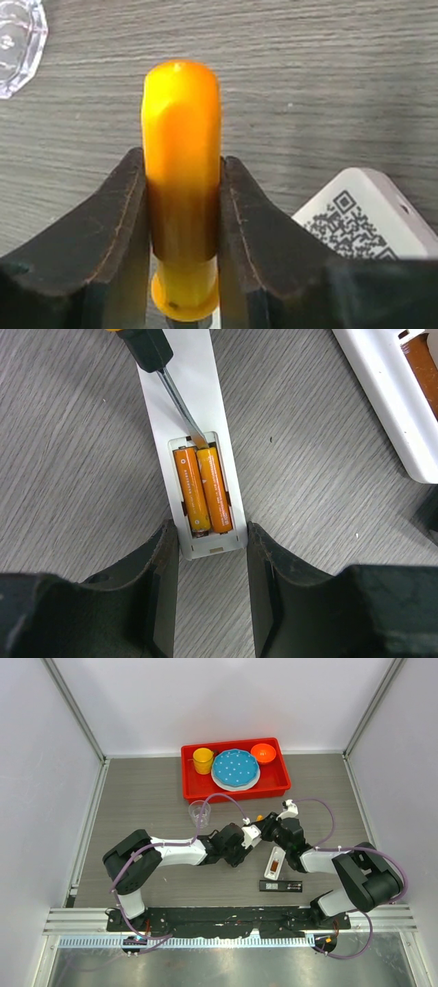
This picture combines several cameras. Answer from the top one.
* **the screwdriver located at [179, 143] range from camera:** 109 mm
* **greater camera distance (point [22, 22], point [380, 122]):** point [22, 22]
* **point [110, 67] observed depth:** 269 mm
* **front-most of point [21, 37], point [220, 71]:** point [220, 71]
* **viewer distance to point [22, 111]:** 308 mm
* **point [306, 324] z distance from camera:** 36 mm
